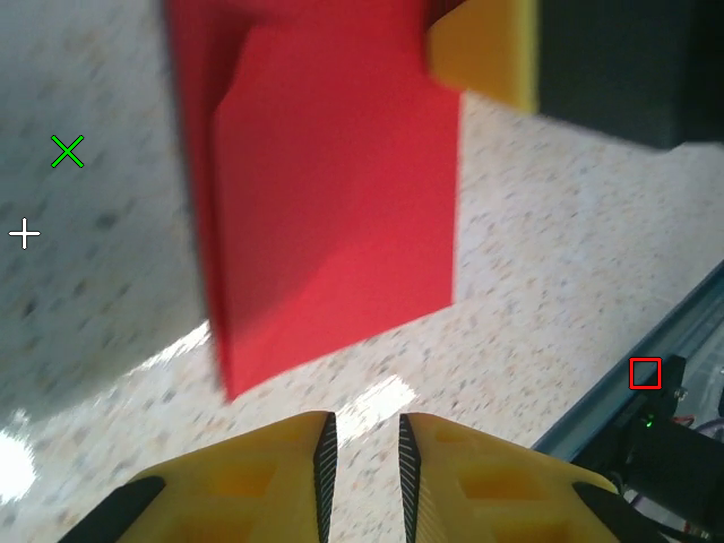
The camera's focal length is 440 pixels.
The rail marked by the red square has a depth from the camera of 36.2 cm.
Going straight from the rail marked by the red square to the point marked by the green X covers 41.7 cm.
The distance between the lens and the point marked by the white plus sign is 8.5 cm.
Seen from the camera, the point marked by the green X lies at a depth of 8.6 cm.
